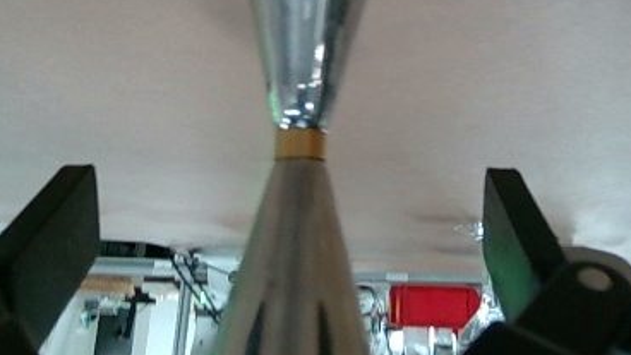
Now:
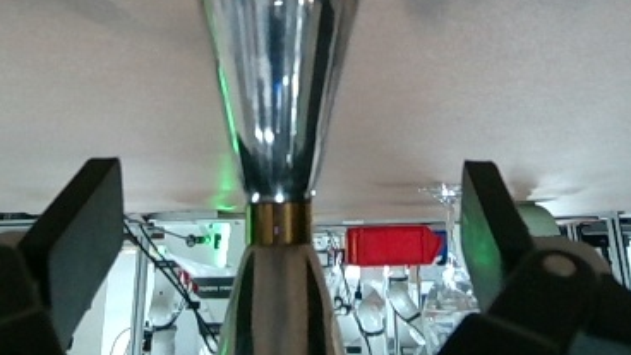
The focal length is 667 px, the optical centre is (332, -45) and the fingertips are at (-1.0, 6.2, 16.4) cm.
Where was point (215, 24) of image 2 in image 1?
[259, 0]
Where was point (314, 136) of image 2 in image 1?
[329, 72]
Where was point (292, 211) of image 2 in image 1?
[310, 138]
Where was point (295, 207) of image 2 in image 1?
[313, 133]
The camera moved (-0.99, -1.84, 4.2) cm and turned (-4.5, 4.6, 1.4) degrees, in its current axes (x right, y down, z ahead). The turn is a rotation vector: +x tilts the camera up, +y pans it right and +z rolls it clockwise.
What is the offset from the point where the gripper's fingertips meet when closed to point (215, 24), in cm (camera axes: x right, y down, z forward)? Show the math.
Same point in image 1: (259, 0)
Lens distortion: small
With the camera's turn undone = (259, 0) rotated by (4.5, -4.6, -1.4) degrees = (205, -50)
Shift in y = -50 − 24 = -74 px
Pixels from centre = -50 − (-45) = -5 px
Depth = (focal length × move down − pixels from centre × move ahead) ÷ shift = (667 × (-1.84) − (-5) × 4.2) ÷ (-74) = (-1227.28 − (-21)) ÷ (-74) = -1206.28 ÷ (-74) = 16.3 cm
Right of the camera = (x − centre x) × depth ÷ focal length = (215 − 332) × 16.3 ÷ 667 = -2.9 cm
Down from the camera = (y − centre y) × depth ÷ focal length = (24 − (-45)) × 16.3 ÷ 667 = 1.7 cm
Offset = (right, down, depth) − fingertips = (-2.9, 1.7, 16.3) − (-1.0, 6.2, 16.4) = (-1.9, -4.5, -0.1) cm
Between the fingers? no
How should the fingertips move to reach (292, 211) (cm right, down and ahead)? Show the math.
Same point in image 1: (310, 138)
Lens distortion: small
With the camera's turn undone = (310, 138) rotated by (4.5, -4.6, -1.4) degrees = (261, 85)
Shift in y = 85 − 211 = -126 px
Pixels from centre = 85 − (-45) = 130 px
Depth = (focal length × move down − pixels from centre × move ahead) ÷ shift = (667 × (-1.84) − 130 × 4.2) ÷ (-126) = (-1227.28 − 546) ÷ (-126) = -1773.28 ÷ (-126) = 14.1 cm
Right of the camera = (x − centre x) × depth ÷ focal length = (292 − 332) × 14.1 ÷ 667 = -0.8 cm
Down from the camera = (y − centre y) × depth ÷ focal length = (211 − (-45)) × 14.1 ÷ 667 = 5.4 cm
Offset = (right, down, depth) − fingertips = (-0.8, 5.4, 14.1) − (-1.0, 6.2, 16.4) = (0.2, -0.8, -2.3) cm
Between the fingers? yes
